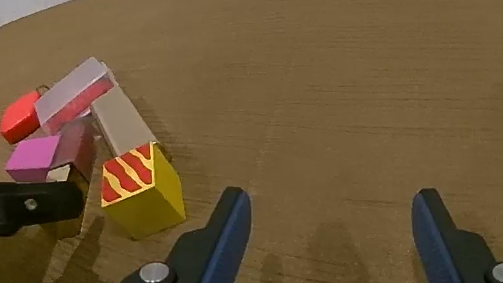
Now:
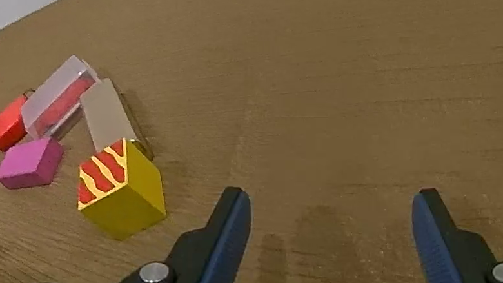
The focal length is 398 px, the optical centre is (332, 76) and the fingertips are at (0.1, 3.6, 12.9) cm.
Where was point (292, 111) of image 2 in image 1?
[313, 128]
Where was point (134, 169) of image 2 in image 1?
[160, 172]
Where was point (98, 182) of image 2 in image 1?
[123, 181]
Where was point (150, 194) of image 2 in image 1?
[173, 198]
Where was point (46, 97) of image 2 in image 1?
[63, 95]
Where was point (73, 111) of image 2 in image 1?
[89, 111]
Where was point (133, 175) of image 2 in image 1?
[159, 178]
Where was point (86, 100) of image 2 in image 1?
[100, 101]
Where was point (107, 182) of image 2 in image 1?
[133, 182]
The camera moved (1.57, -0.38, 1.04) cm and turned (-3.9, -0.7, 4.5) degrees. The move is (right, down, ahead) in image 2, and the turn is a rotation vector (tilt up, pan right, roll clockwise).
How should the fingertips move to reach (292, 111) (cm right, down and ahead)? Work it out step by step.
In image 1: (313, 128)
Lens distortion: small
Corrected for the turn = (313, 128) rotated by (3.9, 0.7, -4.5) degrees = (321, 102)
Parallax in x = 321 - 292 = 29 px
Pixels from centre = 321 - 332 = -11 px
Depth = (focal length × move right - pixels from centre × move ahead) / parallax = (398 × 1.57 - (-11) × 1.04) / 29 = (624.86 - (-11.44)) / 29 = 636.3 / 29 = 21.9 cm
Right of the camera = (x - centre x) × depth / focal length = (292 - 332) × 21.9 / 398 = -2.2 cm
Down from the camera = (y - centre y) × depth / focal length = (111 - 76) × 21.9 / 398 = 1.9 cm
Offset = (right, down, depth) - fingertips = (-2.2, 1.9, 21.9) - (0.1, 3.6, 12.9) = (-2.3, -1.7, 9.0) cm
Between the fingers? no
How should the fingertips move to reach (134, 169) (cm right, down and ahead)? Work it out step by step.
In image 1: (160, 172)
Lens distortion: too large to triangulate
Depth by eye ≈ 17.8 cm
Right of the camera ≈ -9.9 cm
Down from the camera ≈ 4.7 cm
Offset = (right, down, depth) - fingertips = (-9.9, 4.7, 17.8) - (0.1, 3.6, 12.9) = (-10.0, 1.1, 4.9) cm
Between the fingers? no
